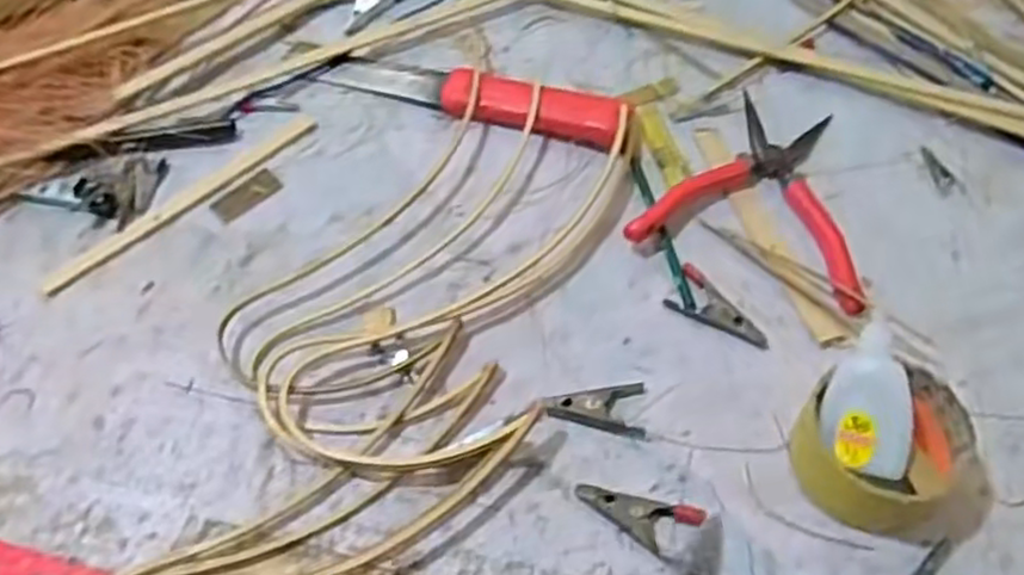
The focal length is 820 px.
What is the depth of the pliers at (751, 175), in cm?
54.7
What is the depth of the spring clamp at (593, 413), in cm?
46.7
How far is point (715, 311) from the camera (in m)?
0.497
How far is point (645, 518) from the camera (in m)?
0.421
